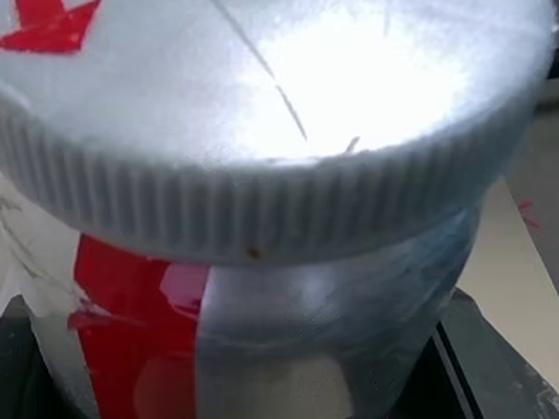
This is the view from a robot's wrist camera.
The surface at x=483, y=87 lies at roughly 7 cm from the camera.
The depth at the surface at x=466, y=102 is 6 cm.
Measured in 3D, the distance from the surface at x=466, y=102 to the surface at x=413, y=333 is 3 cm.
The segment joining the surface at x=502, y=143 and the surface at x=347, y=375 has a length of 3 cm.
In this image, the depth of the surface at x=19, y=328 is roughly 10 cm.
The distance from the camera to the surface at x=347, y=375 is 8 cm.
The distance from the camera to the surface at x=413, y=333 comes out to 9 cm.
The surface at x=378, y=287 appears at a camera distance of 7 cm.
